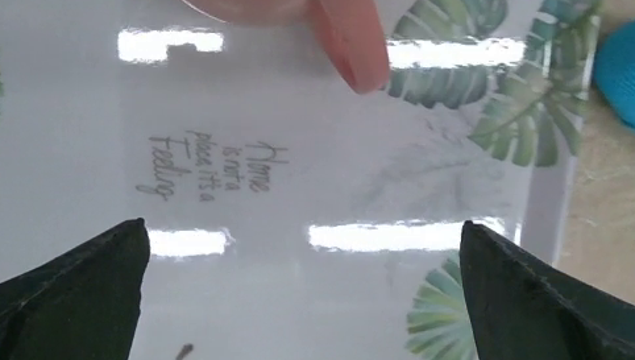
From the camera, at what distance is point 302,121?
0.798 feet

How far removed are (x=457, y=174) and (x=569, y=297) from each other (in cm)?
16.7

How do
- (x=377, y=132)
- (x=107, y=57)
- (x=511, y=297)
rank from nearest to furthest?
1. (x=511, y=297)
2. (x=107, y=57)
3. (x=377, y=132)

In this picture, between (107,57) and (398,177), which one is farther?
(398,177)

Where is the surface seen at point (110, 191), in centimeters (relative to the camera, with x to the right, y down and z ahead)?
(-8.8, 0.5, 24.4)

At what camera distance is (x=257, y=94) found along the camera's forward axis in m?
0.238

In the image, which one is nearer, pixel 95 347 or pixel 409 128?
pixel 95 347

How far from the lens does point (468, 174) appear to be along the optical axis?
25.9 cm

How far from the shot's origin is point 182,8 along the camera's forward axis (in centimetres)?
22.5

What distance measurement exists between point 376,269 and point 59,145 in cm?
14.9

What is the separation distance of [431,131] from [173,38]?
117 millimetres

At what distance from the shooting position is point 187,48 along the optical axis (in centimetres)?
22.9

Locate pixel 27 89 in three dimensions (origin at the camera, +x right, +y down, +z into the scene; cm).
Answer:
(-11.7, -3.7, 22.9)

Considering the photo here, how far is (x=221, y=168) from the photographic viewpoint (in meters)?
0.245

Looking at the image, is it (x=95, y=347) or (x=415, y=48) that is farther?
(x=415, y=48)

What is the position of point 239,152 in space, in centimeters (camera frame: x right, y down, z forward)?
(-3.3, -1.2, 24.4)

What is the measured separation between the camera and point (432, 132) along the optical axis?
251mm

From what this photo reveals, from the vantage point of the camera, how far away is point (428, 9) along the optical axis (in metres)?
0.236

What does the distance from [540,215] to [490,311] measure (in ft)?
0.517

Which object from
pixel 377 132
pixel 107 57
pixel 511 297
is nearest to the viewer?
pixel 511 297

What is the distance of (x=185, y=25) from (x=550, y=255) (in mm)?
191

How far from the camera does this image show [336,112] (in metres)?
0.244

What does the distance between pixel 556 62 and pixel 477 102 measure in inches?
1.56
